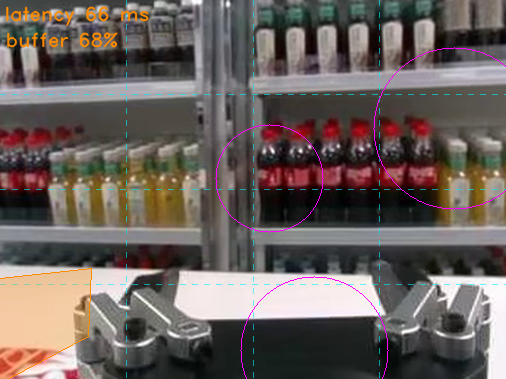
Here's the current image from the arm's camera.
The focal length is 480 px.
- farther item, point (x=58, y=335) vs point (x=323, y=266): point (x=323, y=266)
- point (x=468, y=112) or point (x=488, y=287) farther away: point (x=468, y=112)
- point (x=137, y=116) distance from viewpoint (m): 1.5
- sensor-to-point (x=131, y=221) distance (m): 1.2
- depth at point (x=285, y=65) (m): 1.1
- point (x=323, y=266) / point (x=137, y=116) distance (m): 0.7
